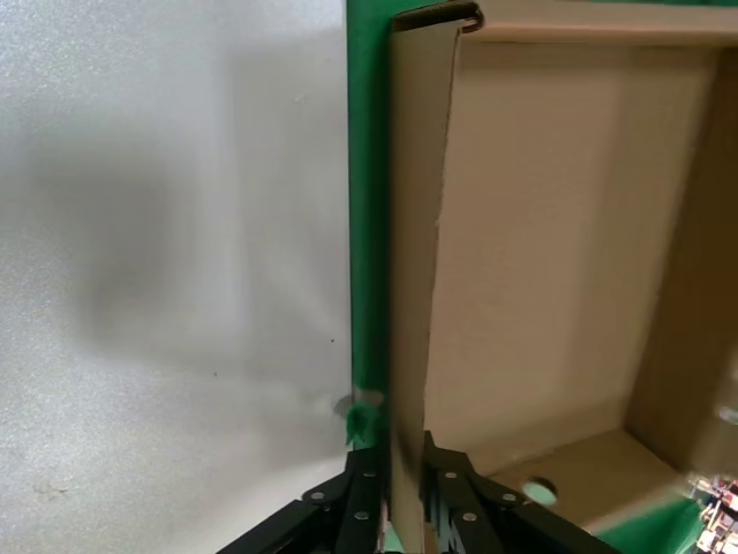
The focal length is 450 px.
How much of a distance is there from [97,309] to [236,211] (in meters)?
0.05

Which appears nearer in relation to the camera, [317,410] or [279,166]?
[279,166]

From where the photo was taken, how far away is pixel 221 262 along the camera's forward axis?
0.15m

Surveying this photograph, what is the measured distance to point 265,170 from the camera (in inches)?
5.69

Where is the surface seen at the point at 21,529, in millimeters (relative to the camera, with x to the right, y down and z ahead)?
(-112, 80, 143)

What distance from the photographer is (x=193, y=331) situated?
0.496 feet

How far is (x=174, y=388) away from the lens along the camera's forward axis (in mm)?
155

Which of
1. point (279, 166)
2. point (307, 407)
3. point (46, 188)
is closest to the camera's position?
point (46, 188)

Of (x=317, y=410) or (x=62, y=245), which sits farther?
(x=317, y=410)

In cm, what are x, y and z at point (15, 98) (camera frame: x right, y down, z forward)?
(-8.5, -4.3, 10.7)

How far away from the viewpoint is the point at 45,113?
11.1cm

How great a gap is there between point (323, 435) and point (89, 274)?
0.385ft

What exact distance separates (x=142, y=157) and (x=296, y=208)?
0.05m

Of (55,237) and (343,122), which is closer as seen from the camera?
(55,237)

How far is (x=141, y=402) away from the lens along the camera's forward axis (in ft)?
0.49

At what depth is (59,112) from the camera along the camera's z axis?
11.2cm

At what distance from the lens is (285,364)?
0.574 feet

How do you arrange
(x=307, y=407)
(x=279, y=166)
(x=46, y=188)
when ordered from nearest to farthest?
(x=46, y=188), (x=279, y=166), (x=307, y=407)

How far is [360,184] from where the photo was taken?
164 mm

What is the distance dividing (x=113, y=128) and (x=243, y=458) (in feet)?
0.42

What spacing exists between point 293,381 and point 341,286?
43 mm

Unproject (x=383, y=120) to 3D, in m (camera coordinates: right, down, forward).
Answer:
(0.004, -0.056, 0.158)
